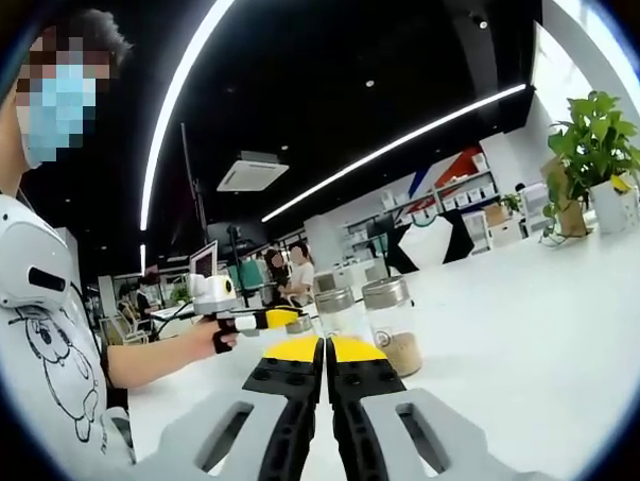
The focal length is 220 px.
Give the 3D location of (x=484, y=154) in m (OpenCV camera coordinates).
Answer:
(3.603, -1.870, 3.673)

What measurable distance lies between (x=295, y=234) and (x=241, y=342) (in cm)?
552.7

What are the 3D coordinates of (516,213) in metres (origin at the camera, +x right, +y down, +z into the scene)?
(2.428, -0.312, 1.967)

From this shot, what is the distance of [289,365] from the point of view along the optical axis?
0.08 m

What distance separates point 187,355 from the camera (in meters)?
0.29

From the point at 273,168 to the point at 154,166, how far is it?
71.68 inches

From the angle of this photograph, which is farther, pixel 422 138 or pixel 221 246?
pixel 422 138

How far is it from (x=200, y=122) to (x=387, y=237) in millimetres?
2529

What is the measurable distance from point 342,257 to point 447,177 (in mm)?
3172

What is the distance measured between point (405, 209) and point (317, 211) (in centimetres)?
221.6

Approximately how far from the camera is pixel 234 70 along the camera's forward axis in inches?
65.52

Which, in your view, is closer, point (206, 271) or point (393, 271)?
point (206, 271)

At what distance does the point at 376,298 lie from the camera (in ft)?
0.77

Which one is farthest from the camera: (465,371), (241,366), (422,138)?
(422,138)

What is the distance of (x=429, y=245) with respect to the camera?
3.547ft

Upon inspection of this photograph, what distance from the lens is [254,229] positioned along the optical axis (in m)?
2.38

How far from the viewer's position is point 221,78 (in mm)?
1693

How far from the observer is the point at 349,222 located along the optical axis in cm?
547.4

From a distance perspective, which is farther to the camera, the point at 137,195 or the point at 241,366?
the point at 137,195

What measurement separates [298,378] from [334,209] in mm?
5677

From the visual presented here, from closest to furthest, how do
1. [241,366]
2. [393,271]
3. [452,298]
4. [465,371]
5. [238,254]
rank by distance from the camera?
[465,371] < [241,366] < [452,298] < [393,271] < [238,254]

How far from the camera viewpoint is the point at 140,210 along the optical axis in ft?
10.98

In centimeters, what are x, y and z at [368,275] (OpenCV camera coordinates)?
(88.4, 63.9, 397.8)
